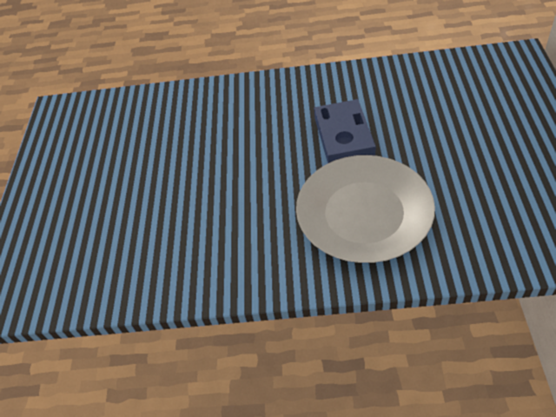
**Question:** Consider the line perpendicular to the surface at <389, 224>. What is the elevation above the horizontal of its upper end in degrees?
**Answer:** 90

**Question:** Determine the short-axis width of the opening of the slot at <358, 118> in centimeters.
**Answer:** 2

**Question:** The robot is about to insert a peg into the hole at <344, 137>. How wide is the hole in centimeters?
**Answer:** 4

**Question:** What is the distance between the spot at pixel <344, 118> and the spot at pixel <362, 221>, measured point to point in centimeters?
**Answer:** 26

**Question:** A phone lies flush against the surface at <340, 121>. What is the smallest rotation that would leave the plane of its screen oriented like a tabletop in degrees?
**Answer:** 0

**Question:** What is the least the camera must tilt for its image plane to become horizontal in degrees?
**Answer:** 39

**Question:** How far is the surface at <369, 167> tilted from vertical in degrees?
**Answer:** 66

